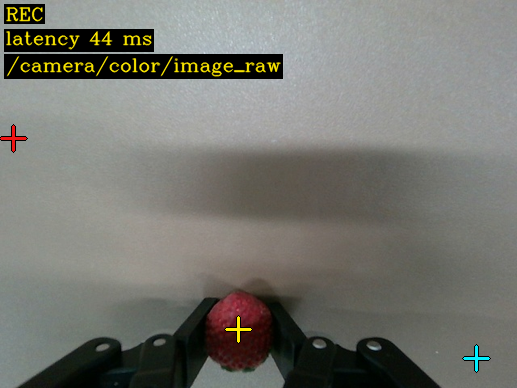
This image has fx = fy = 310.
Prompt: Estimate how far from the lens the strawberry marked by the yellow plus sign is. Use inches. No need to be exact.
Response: From where the picture was taken, the strawberry marked by the yellow plus sign is about 5 inches away.

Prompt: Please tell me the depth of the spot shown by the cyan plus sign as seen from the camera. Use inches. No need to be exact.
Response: Measured from the camera, the spot shown by the cyan plus sign is 6 inches away.

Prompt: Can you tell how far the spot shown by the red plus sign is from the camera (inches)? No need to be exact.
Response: The spot shown by the red plus sign appears at a camera distance of 5 inches.

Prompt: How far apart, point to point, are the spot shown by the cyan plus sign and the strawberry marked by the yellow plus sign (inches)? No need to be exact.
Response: The vector from the spot shown by the cyan plus sign to the strawberry marked by the yellow plus sign has a length of 5 inches.

